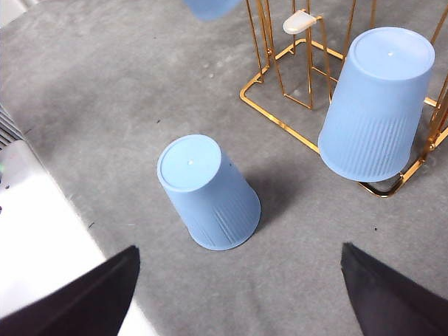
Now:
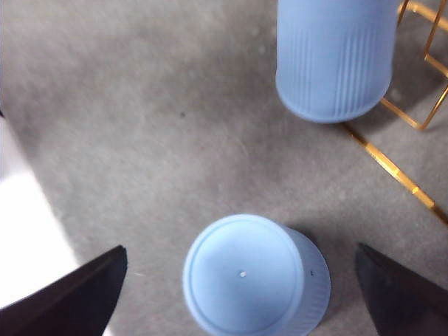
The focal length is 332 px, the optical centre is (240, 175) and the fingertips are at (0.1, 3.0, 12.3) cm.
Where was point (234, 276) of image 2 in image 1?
[185, 164]
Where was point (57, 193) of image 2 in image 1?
[68, 182]
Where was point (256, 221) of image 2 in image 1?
[198, 139]
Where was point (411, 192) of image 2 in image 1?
[309, 147]
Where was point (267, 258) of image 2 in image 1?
[203, 153]
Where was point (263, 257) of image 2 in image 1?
[201, 153]
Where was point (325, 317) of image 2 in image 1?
[258, 226]
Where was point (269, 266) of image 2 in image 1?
[204, 156]
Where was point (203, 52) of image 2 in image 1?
[171, 81]
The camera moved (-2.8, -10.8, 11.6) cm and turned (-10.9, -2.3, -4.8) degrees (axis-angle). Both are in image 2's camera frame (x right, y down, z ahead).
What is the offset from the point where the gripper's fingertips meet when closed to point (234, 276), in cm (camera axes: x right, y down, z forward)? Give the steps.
Same point in image 1: (185, 164)
Lens distortion: small
Without the rotation = (185, 164) rotated by (10.9, 2.3, 4.8) degrees = (201, 96)
Shift in y = 96 - 276 = -180 px
Pixels from centre = 96 - 175 = -79 px
Depth = (focal length * move down - pixels from centre * move ahead) / shift = (332 * (-10.8) - (-79) * 11.6) / (-180) = (-3585.6 - (-916.4)) / (-180) = -2669.2 / (-180) = 14.8 cm
Right of the camera = (x - centre x) * depth / focal length = (234 - 240) * 14.8 / 332 = -0.3 cm
Down from the camera = (y - centre y) * depth / focal length = (276 - 175) * 14.8 / 332 = 4.5 cm
Offset = (right, down, depth) - fingertips = (-0.3, 4.5, 14.8) - (0.1, 3.0, 12.3) = (-0.4, 1.5, 2.5) cm
Between the fingers? no
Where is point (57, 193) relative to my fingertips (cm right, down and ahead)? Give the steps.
Same point in image 1: (68, 182)
Lens distortion: small
Without the rotation = (68, 182) rotated by (10.9, 2.3, 4.8) degrees = (84, 105)
Shift in y = 105 - 193 = -88 px
Pixels from centre = 105 - 175 = -70 px
Depth = (focal length * move down - pixels from centre * move ahead) / shift = (332 * (-10.8) - (-70) * 11.6) / (-88) = (-3585.6 - (-812)) / (-88) = -2773.6 / (-88) = 31.5 cm
Right of the camera ~ -17.1 cm
Down from the camera ~ 1.7 cm
Offset = (right, down, depth) - fingertips = (-17.1, 1.7, 31.5) - (0.1, 3.0, 12.3) = (-17.2, -1.3, 19.2) cm
Between the fingers? no
